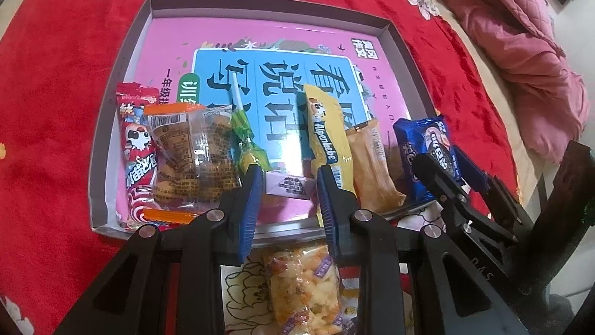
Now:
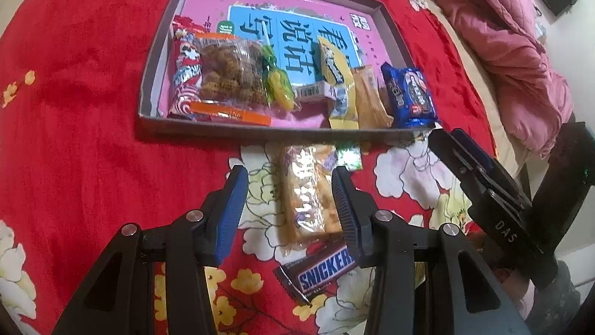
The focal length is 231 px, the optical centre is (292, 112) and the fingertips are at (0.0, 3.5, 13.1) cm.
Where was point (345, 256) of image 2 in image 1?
out of view
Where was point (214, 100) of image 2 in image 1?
[171, 207]
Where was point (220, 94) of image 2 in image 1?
[176, 199]
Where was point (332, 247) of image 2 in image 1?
out of view
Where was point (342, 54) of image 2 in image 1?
[339, 107]
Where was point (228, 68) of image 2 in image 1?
[180, 166]
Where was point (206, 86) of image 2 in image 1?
[160, 188]
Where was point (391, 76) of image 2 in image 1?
[406, 138]
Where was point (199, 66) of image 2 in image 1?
[151, 157]
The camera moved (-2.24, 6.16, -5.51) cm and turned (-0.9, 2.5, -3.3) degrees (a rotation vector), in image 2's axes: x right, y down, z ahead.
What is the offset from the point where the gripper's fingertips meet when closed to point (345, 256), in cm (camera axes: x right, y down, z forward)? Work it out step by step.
In image 1: out of view, so can't triangulate
Depth by eye ≈ 14.9 cm
Right of the camera ≈ 4.1 cm
Down from the camera ≈ 11.1 cm
Offset = (right, down, depth) - fingertips = (4.1, 11.1, 14.9) - (0.0, 3.5, 13.1) = (4.1, 7.6, 1.8) cm
Between the fingers? no
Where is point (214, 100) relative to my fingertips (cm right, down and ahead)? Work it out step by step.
In image 1: (171, 207)
Lens distortion: too large to triangulate
Depth by eye ≈ 17.4 cm
Right of the camera ≈ -6.1 cm
Down from the camera ≈ -0.9 cm
Offset = (right, down, depth) - fingertips = (-6.1, -0.9, 17.4) - (0.0, 3.5, 13.1) = (-6.1, -4.4, 4.3) cm
Between the fingers? no
